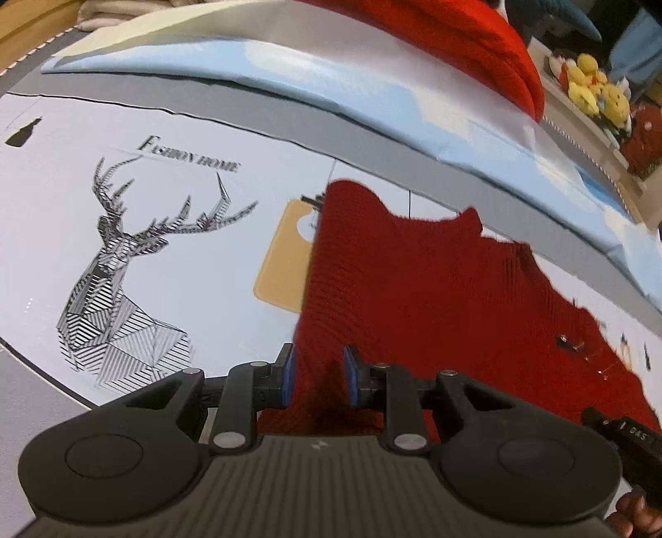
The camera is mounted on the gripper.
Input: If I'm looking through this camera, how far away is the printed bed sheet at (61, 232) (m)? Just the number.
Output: 0.211
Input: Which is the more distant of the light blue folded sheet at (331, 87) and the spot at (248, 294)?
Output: light blue folded sheet at (331, 87)
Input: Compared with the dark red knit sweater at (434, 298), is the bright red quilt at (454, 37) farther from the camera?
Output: Yes
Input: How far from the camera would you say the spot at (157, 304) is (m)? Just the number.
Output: 0.213
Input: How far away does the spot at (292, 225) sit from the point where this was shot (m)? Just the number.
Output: 0.282
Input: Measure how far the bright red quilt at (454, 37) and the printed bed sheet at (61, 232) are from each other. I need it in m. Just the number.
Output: 0.622
